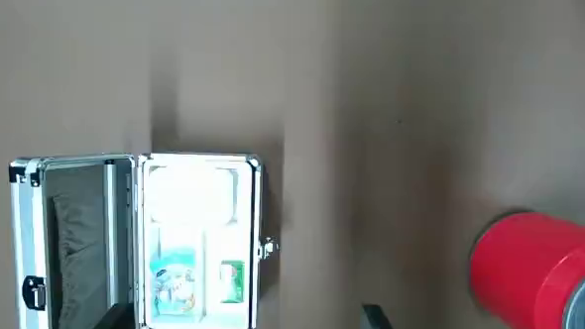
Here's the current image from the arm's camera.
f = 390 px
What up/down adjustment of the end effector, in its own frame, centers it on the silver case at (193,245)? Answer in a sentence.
The up/down offset of the silver case at (193,245) from the tool axis, in the gripper frame, is 8.1 centimeters down.
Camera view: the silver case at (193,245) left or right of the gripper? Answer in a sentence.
Horizontally, the silver case at (193,245) is offset from the gripper to the left.
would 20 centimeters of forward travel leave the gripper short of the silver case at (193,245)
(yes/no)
yes
